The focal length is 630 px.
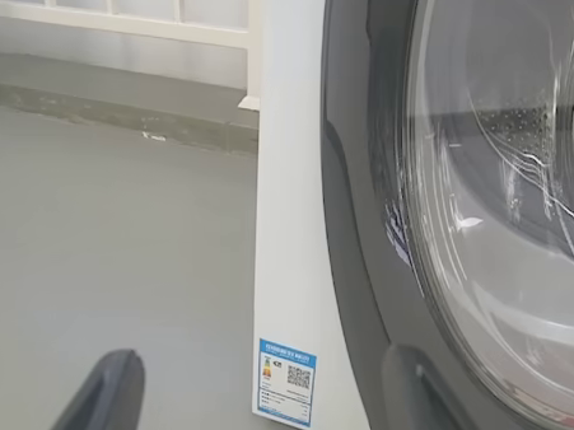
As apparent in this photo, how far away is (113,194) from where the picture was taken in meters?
1.28

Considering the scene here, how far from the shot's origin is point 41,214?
3.929ft

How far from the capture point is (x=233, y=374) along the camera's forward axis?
83.0cm

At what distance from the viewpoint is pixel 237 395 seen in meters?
0.80

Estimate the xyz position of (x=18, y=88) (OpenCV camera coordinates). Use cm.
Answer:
(-69.3, -32.7, 160.0)

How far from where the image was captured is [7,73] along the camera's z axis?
1657 millimetres

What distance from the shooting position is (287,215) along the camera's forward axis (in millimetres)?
593

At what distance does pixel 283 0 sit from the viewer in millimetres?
507

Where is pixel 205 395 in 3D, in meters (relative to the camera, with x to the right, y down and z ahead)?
(-0.108, 0.238, 0.804)

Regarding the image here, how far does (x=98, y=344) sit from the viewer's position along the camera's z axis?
2.845 ft

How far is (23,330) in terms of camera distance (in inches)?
34.96
